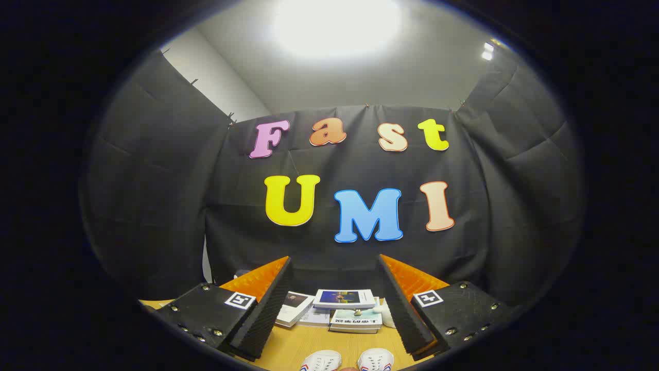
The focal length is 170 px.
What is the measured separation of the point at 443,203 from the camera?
79.4 centimetres

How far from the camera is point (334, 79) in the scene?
5.677ft

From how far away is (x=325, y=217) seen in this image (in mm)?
892

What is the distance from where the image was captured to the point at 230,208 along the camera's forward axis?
958 mm

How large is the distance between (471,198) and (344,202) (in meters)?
0.757

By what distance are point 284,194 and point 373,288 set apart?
0.785m

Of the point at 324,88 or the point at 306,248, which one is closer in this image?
the point at 306,248

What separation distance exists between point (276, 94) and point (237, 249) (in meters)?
2.342

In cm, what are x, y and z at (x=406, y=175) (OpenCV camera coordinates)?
(40.2, -10.7, 88.2)

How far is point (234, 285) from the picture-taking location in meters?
0.083

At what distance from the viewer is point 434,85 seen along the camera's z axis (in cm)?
154.2

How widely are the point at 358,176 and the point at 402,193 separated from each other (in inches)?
10.52

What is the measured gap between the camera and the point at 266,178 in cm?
100.2

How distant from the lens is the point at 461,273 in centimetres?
60.9

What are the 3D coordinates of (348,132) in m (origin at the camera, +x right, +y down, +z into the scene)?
(0.088, -0.440, 1.019)

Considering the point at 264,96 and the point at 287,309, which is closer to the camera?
the point at 287,309

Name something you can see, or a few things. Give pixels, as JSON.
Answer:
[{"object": "table", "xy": [304, 348]}]

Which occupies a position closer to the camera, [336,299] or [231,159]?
[336,299]
